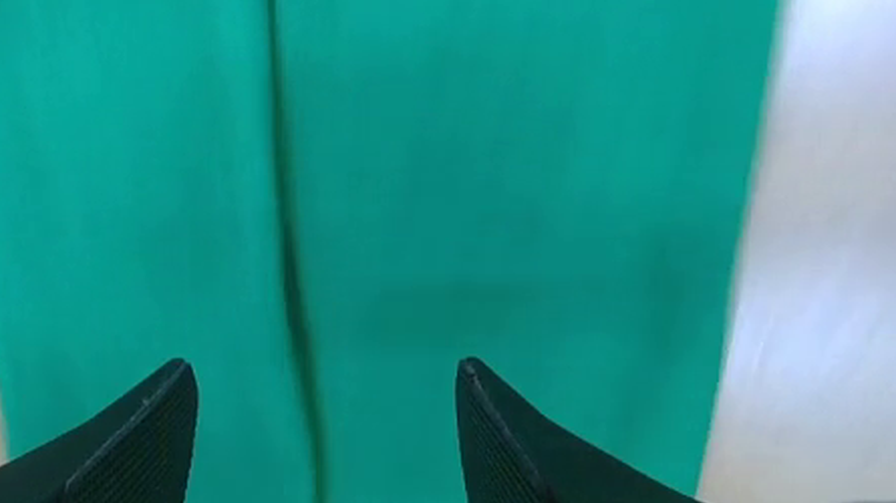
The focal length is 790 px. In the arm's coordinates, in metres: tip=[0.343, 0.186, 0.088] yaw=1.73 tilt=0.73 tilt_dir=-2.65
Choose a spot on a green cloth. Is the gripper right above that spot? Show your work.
Green cloth: at (417, 47)
Going straight down, the gripper lands at: (396, 303)
Gap right in the picture ≈ 0.006 m
Gap up in the picture ≈ 0.065 m
Picture right, in the arm's axes = (cos(yaw), sin(yaw)) = (cos(1.73), sin(1.73)) = (-0.159, 0.987)
Picture up, in the arm's axes = (-sin(yaw), cos(yaw)) = (-0.987, -0.159)
Move = gap right · picture right + gap up · picture up = 0.006 · (-0.159, 0.987) + 0.065 · (-0.987, -0.159) = (-0.065, -0.004) m
New position = tip + move = (0.343, 0.186) + (-0.065, -0.004) = (0.278, 0.182) m
Distance to move = √((-0.065)² + (-0.004)²) = 0.065 m
Lined up (within 0.02 m)? 0.065 ≥ 0.02, so no
